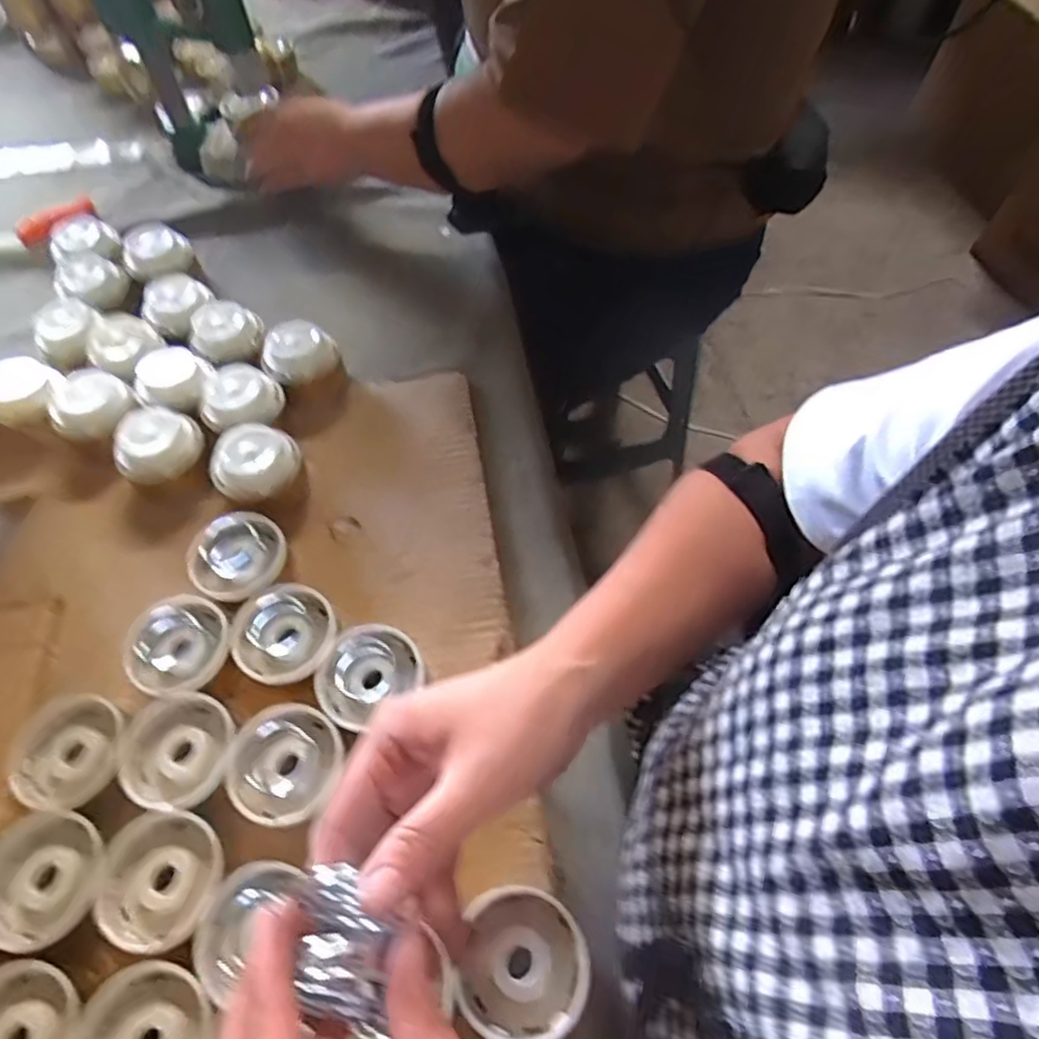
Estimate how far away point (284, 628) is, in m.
0.423
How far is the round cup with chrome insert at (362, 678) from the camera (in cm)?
42.5
